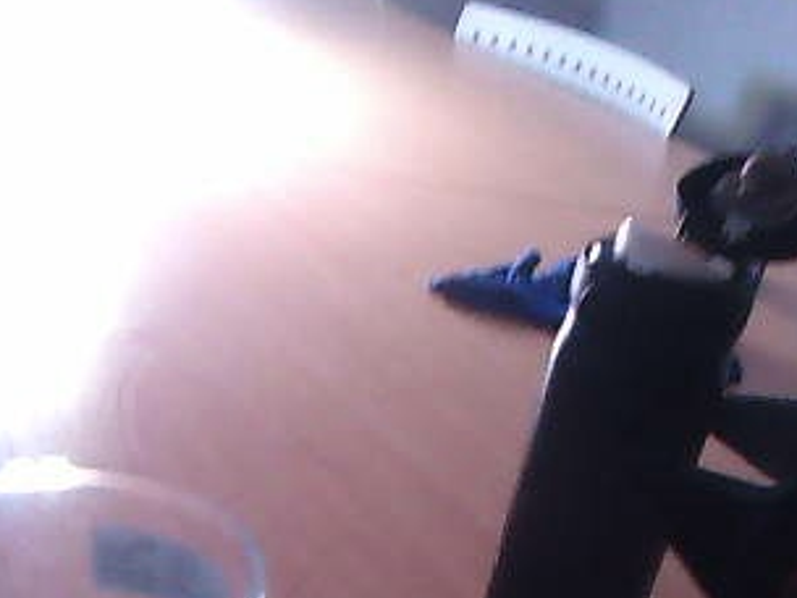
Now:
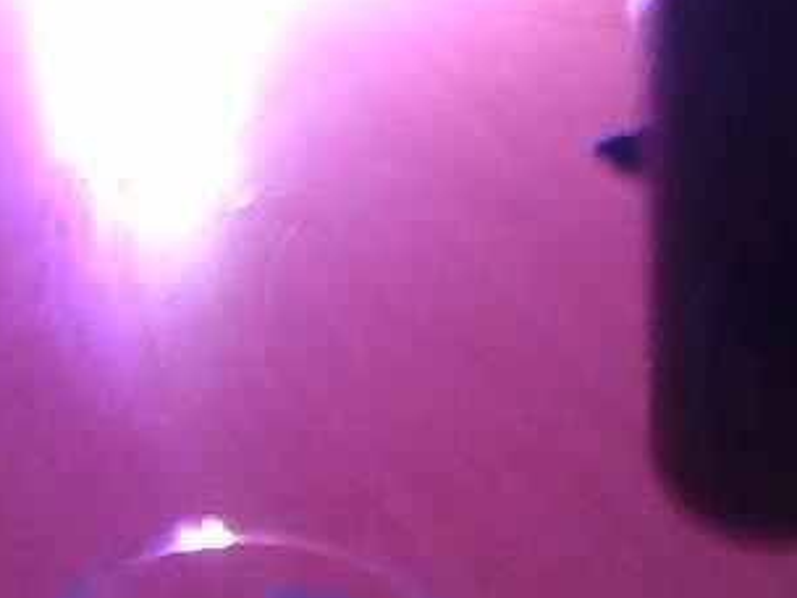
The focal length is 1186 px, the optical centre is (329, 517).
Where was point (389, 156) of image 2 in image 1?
[240, 293]
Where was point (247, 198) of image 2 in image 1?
[106, 329]
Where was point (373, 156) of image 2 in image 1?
[225, 293]
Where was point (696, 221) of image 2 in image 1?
moved
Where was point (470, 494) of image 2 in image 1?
[317, 577]
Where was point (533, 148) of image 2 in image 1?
[373, 288]
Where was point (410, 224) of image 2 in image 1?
[260, 350]
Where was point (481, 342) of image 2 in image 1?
[326, 448]
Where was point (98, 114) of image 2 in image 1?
out of view
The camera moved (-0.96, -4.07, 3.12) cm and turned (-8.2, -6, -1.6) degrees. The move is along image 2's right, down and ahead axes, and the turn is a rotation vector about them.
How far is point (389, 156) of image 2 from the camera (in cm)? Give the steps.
Same point in image 1: (240, 293)
Lens distortion: small
Corrected for the turn = (240, 293) rotated by (8.2, 6, 1.6) degrees = (372, 111)
Disparity in y = 111 - 156 = -45 px
Pixels from centre = 111 - 517 = -406 px
Depth = (focal length * move down - pixels from centre * move ahead) / disparity = (1186 * (-4.07) - (-406) * 3.12) / (-45) = (-4827.02 - (-1266.72)) / (-45) = -3560.3 / (-45) = 79.1 cm
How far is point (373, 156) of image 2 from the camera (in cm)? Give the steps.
Same point in image 1: (225, 293)
Lens distortion: small
Corrected for the turn = (225, 293) rotated by (8.2, 6, 1.6) degrees = (357, 111)
Disparity in y = 111 - 156 = -45 px
Pixels from centre = 111 - 517 = -406 px
Depth = (focal length * move down - pixels from centre * move ahead) / disparity = (1186 * (-4.07) - (-406) * 3.12) / (-45) = (-4827.02 - (-1266.72)) / (-45) = -3560.3 / (-45) = 79.1 cm
